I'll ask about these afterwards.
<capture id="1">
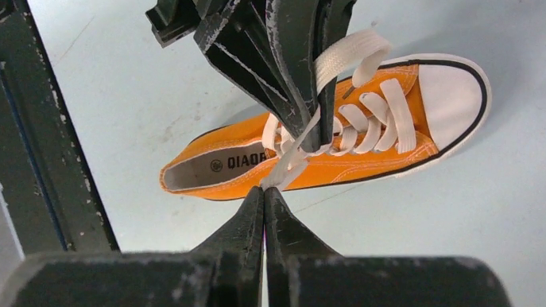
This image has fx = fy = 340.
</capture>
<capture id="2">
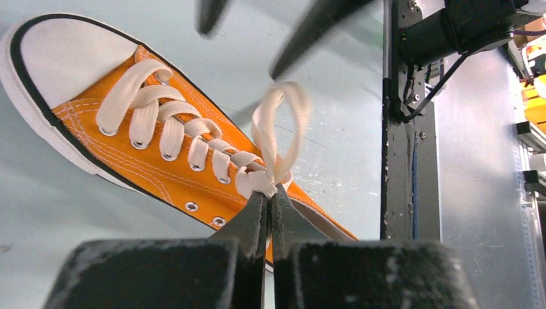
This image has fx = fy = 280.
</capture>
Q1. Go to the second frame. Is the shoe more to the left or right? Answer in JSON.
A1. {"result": "left"}

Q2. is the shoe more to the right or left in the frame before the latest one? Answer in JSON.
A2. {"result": "right"}

